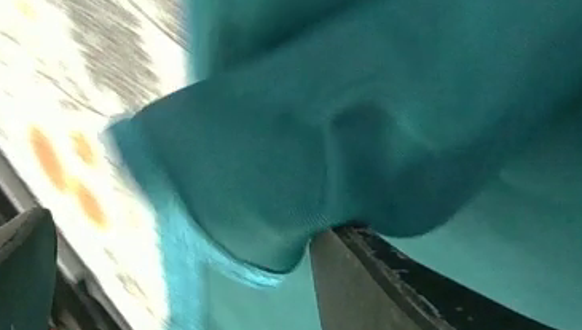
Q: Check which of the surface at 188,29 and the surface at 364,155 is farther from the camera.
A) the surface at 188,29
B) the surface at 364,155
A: A)
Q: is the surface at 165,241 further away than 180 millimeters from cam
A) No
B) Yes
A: B)
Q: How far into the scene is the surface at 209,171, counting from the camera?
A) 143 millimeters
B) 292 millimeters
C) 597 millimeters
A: A)
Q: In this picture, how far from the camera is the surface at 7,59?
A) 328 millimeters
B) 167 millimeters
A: A)
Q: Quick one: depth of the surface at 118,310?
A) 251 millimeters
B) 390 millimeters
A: B)
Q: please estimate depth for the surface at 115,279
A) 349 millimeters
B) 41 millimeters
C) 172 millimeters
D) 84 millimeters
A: A)
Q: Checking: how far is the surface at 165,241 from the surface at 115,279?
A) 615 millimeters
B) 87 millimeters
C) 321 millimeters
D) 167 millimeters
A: B)
